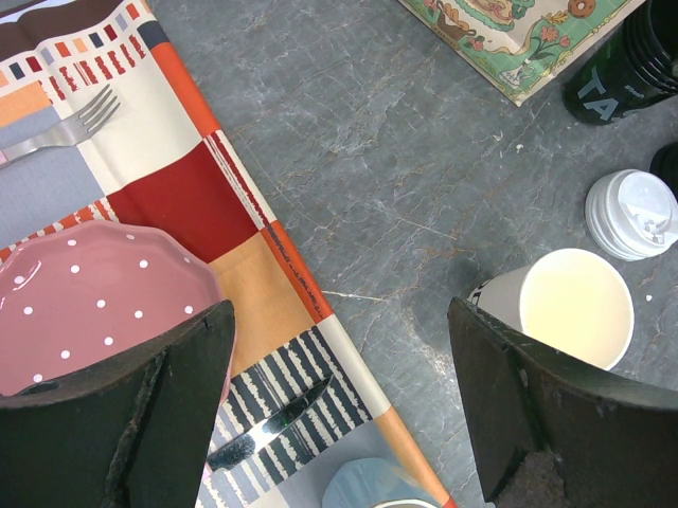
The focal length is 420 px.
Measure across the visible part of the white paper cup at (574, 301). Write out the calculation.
True size ≈ 8.8 cm
Edges: (513, 271), (631, 330)
Size in the image = sqrt((631 - 513)^2 + (330 - 271)^2) = 132 px
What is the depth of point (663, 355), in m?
0.414
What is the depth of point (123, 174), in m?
0.348
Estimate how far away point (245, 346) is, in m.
0.343
